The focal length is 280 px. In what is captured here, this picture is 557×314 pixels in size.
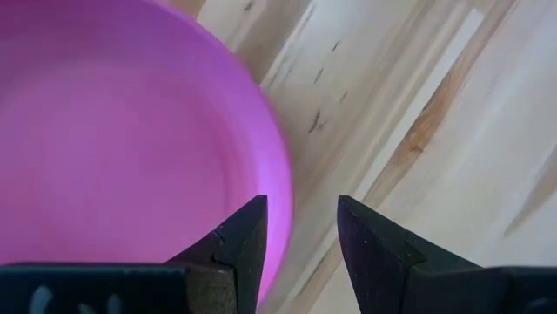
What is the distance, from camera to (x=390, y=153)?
6.74 inches

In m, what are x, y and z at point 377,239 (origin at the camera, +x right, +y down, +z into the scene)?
(0.025, 0.020, 0.072)

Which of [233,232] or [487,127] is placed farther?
[487,127]

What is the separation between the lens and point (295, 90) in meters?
0.156

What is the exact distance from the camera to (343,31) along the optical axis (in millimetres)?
153

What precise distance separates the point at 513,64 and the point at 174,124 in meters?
0.205

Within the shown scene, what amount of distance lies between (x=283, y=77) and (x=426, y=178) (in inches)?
4.34

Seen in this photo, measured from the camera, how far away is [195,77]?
13.5cm

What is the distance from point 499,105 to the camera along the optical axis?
0.576 feet

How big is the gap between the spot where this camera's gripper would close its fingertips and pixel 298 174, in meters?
0.056

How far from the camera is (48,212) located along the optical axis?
14.7 centimetres

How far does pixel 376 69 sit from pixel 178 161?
121 millimetres

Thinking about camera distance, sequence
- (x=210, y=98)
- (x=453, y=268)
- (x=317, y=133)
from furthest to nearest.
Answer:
(x=317, y=133)
(x=210, y=98)
(x=453, y=268)

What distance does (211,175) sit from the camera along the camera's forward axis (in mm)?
154

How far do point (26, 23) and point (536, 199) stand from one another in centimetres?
30.7

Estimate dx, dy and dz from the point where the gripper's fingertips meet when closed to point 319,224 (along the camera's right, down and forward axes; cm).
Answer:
(1.4, 2.1, 6.4)

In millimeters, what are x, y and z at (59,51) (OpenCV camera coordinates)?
(-100, -49, 126)

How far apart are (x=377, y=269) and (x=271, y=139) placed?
7.8 centimetres

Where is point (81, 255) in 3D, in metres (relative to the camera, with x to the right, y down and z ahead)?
(-0.110, 0.053, 0.155)

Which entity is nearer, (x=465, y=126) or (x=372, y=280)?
(x=372, y=280)

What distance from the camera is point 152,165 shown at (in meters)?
0.149

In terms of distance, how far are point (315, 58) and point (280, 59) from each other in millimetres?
19

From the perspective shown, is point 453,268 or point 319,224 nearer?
point 453,268

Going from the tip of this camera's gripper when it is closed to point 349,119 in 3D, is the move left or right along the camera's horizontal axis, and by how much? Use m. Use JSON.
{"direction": "right", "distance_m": 0.030}

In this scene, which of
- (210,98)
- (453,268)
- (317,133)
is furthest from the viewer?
(317,133)

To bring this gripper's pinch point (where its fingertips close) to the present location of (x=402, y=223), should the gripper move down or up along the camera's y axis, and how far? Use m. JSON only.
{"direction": "down", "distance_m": 0.022}

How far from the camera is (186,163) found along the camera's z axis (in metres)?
0.150
